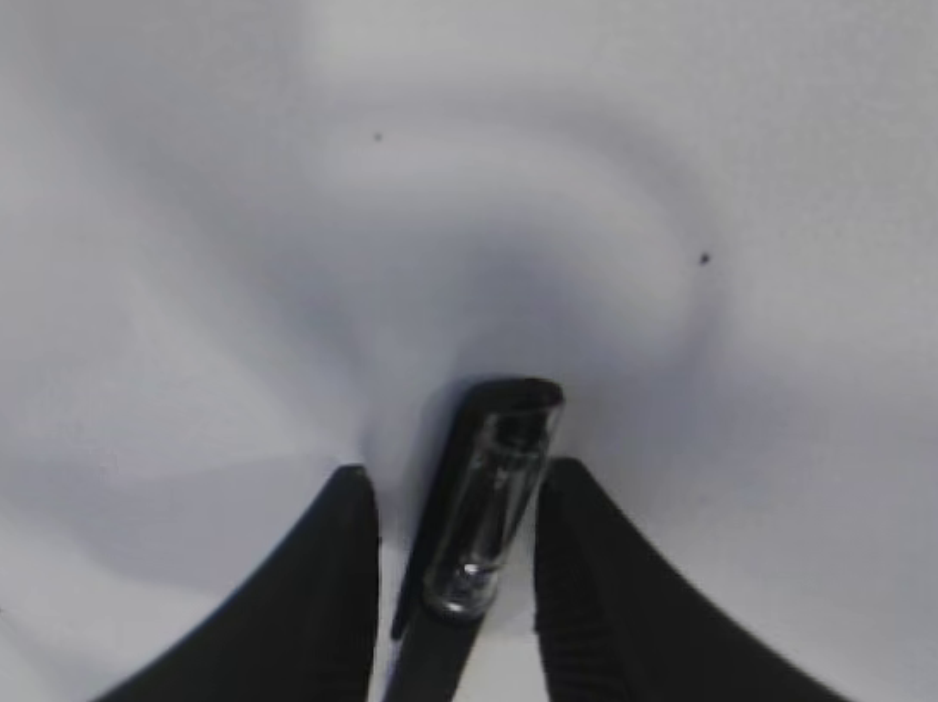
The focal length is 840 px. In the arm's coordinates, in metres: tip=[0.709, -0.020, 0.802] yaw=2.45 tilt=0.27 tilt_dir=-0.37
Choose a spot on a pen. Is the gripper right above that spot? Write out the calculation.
Pen: pixel (491, 501)
Going straight down, the gripper lands at: (453, 489)
Gap right in the picture ≈ 0.007 m
Gap up in the picture ≈ 0.004 m
Picture right, in the arm's axes = (cos(yaw), sin(yaw)) = (cos(2.45), sin(2.45)) = (-0.770, 0.638)
Picture up, in the arm's axes = (-sin(yaw), cos(yaw)) = (-0.638, -0.770)
Move = gap right * picture right + gap up * picture up = 0.007 * (-0.770, 0.638) + 0.004 * (-0.638, -0.770) = (-0.008, 0.001) m
Goal = tip + move = (0.709, -0.020) + (-0.008, 0.001) = (0.701, -0.019) m
Distance to move = sqrt((-0.008)^2 + 0.001^2) = 0.008 m
Lined up (within 0.02 m)? 0.008 < 0.02, so yes
